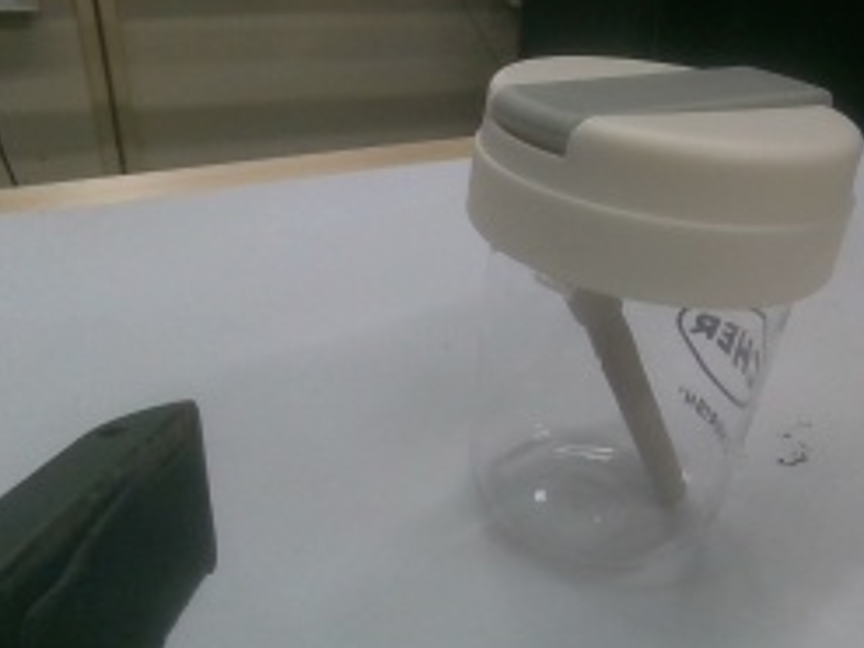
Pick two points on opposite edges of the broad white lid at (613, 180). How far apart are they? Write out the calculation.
Real span ≈ 7.3 cm
Opposite edges: (474, 172), (851, 195)
Span in the image = √((851 − 474)² + (195 − 172)²) = 378 px
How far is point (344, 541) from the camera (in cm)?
20.4
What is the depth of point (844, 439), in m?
0.264
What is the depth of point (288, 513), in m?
0.211
